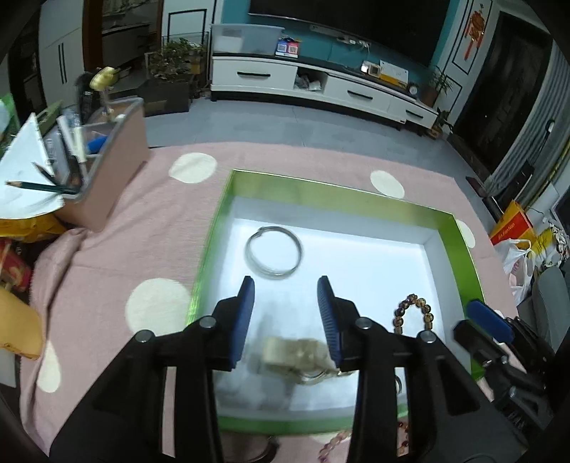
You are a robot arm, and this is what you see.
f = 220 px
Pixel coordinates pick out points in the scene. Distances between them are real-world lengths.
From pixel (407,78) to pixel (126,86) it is 3.0 m.
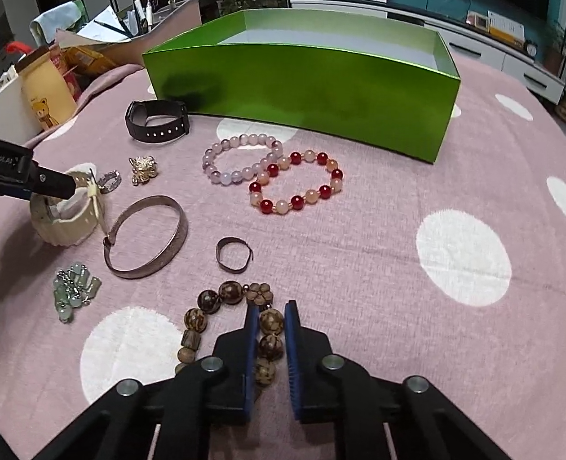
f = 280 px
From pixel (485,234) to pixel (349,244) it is 0.1 m.
